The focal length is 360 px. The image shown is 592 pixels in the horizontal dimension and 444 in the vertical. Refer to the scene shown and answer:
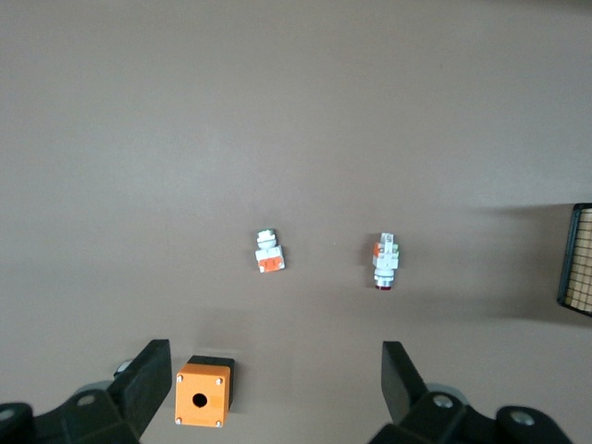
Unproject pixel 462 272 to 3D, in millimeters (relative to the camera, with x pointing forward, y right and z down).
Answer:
(554, 254, 72)

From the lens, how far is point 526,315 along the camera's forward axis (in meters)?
0.554

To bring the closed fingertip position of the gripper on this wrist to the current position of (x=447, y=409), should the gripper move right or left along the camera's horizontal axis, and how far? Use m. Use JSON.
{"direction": "right", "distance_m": 0.052}

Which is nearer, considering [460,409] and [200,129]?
[460,409]

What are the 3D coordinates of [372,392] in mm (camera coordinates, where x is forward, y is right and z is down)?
(569, 117, 266)

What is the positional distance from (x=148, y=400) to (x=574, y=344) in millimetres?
655

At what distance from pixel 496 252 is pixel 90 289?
646 millimetres

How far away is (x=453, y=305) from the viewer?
1.828ft

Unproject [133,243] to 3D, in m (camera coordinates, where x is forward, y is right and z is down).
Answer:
(0.570, -0.264, 0.028)

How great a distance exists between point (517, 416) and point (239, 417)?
1.878ft

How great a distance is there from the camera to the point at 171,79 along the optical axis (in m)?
0.553

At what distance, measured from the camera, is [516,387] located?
0.560m

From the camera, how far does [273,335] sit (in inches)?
22.44

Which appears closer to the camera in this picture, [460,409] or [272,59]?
[460,409]

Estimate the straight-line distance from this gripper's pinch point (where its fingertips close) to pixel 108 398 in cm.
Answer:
7.4

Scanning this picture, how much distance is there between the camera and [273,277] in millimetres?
565

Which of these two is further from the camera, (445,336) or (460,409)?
(445,336)

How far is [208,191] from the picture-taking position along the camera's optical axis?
0.561m

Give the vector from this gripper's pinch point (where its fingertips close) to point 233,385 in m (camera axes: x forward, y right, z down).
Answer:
(0.413, -0.095, 0.196)

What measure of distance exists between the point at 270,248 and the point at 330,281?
10.9 centimetres

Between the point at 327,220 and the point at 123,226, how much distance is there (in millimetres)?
325

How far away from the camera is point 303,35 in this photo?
1.779 feet

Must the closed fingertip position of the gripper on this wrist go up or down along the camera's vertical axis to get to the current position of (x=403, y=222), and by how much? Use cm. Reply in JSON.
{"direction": "up", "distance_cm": 6.8}

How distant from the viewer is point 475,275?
1.815 feet

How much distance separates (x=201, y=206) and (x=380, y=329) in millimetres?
342
